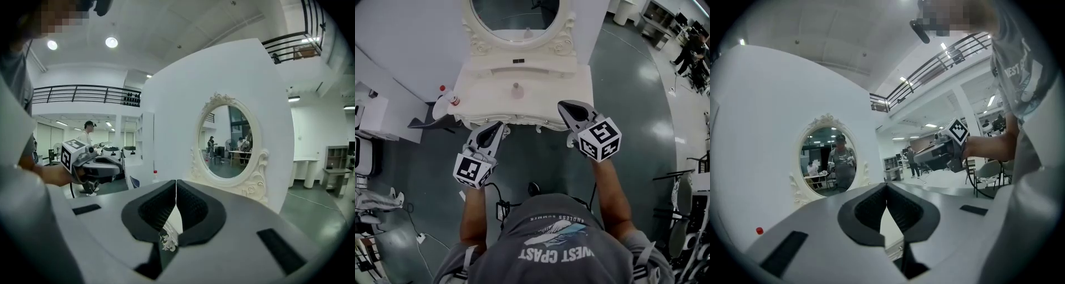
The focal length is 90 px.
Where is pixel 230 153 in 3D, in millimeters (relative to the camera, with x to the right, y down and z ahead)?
(387, 90, 566)

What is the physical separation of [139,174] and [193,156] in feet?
4.597

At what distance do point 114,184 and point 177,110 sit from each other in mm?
2634

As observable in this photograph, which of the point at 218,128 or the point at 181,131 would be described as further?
the point at 181,131

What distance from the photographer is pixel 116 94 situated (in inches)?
123.66

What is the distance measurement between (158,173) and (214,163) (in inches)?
48.38

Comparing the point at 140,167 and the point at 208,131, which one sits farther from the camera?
the point at 140,167

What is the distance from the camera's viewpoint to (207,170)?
0.712 metres

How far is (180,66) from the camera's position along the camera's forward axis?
1.017 m

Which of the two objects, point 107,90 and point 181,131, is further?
point 107,90

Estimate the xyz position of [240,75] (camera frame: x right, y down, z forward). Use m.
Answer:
(0.437, -0.456, 0.421)

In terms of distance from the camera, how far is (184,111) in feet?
3.103

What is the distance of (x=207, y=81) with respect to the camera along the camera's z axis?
0.653 meters

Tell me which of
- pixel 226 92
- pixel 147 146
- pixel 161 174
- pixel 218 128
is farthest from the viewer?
pixel 147 146

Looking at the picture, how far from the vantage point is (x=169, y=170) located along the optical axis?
1.253m

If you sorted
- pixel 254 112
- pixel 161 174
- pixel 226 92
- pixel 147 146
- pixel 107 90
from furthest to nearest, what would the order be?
1. pixel 107 90
2. pixel 147 146
3. pixel 161 174
4. pixel 226 92
5. pixel 254 112

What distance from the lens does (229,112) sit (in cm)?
55.1

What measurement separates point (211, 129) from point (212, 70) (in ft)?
1.776

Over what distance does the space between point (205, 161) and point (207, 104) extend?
0.497 metres

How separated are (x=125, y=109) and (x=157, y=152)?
294.6 centimetres

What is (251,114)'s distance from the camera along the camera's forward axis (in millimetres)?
406

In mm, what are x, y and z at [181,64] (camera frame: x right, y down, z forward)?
(62, -1129, 994)

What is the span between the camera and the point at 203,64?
26.48 inches
